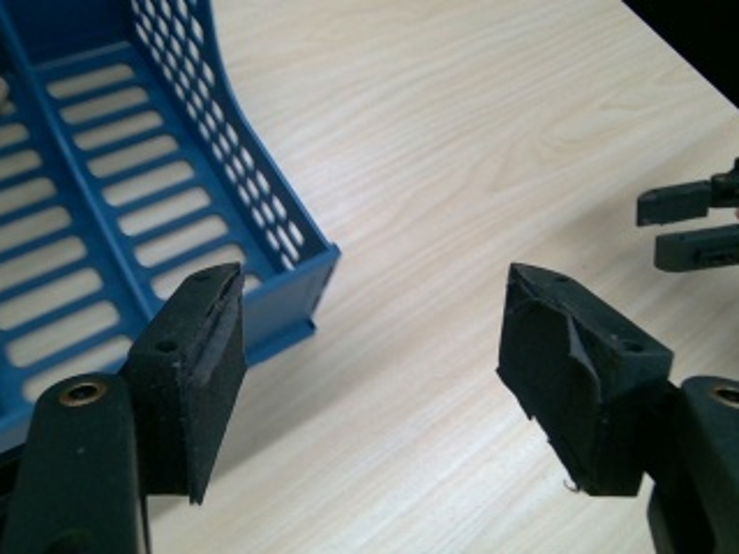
i need the depth for the rack at <232, 174>
=> 30.6cm
Which is nearer to us in this shot, pixel <518, 282> or pixel <730, 421>?
=> pixel <730, 421>
I need the actual distance from pixel <710, 266> to the rack at <232, 174>, not the on-screen one.
=> 27.9cm
what is distance of pixel <319, 455> to the camera
=> 27.8cm
how far apart pixel <273, 377> and pixel <319, 455>
=> 5.1cm
What distance is pixel <615, 532> from the camera at?
=> 30.3cm
